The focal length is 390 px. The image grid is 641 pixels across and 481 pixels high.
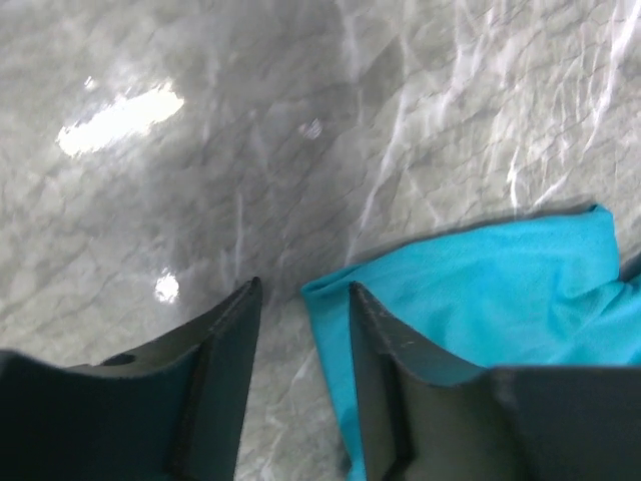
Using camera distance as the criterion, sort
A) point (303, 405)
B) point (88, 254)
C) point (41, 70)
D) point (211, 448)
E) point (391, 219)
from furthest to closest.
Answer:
point (303, 405), point (391, 219), point (88, 254), point (41, 70), point (211, 448)

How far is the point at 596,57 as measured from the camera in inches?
5.90

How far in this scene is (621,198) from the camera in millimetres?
178

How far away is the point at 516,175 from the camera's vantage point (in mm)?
161

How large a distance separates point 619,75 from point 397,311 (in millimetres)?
130

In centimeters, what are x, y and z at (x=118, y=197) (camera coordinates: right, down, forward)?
(-6.7, -1.5, 13.0)

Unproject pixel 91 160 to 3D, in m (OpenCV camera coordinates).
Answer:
(-0.073, -0.026, 0.124)

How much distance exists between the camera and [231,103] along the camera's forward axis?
0.417ft

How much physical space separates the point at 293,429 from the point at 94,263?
115 mm

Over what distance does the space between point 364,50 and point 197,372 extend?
112 millimetres

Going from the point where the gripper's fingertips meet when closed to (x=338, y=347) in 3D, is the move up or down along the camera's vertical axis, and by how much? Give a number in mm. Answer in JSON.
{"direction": "down", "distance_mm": 27}

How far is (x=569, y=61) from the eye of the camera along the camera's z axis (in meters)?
0.148

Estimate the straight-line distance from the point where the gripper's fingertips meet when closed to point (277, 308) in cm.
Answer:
1.6

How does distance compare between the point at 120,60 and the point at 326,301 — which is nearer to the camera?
the point at 120,60

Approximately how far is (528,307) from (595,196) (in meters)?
0.058

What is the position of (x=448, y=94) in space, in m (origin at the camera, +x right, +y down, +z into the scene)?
(0.047, -0.054, 0.142)

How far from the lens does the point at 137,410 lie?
52 mm

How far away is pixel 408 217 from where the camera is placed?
157mm

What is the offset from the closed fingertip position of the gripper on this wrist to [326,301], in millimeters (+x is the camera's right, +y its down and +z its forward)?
(9, 6, 9)

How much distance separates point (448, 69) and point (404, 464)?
128 millimetres

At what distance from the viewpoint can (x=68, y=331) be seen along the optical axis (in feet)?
0.467

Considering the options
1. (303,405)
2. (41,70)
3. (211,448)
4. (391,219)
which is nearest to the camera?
(211,448)

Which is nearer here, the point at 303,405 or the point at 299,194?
the point at 299,194

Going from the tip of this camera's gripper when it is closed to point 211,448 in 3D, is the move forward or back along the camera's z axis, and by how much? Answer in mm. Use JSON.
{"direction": "back", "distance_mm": 65}

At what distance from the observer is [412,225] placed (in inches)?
6.24

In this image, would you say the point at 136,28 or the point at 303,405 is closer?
the point at 136,28

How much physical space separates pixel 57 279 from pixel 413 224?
0.434 ft
